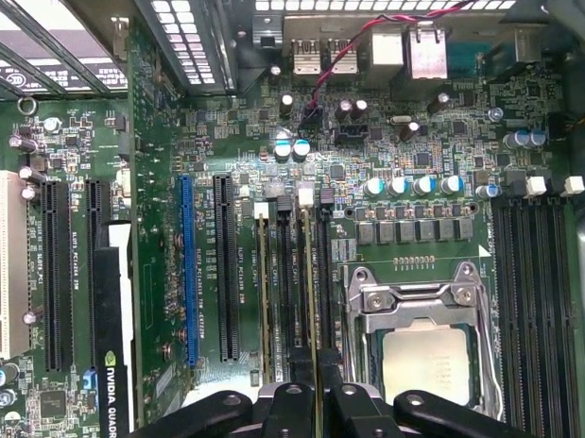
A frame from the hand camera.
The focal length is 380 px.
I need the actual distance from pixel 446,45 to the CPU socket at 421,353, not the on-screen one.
0.153 metres
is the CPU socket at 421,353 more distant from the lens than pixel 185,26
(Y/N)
Y
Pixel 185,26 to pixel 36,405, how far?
0.186 metres
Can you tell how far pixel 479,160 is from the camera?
0.197 metres
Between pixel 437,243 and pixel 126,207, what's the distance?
0.159 metres
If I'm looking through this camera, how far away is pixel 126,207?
0.185 metres
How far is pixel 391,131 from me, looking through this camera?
0.196 metres
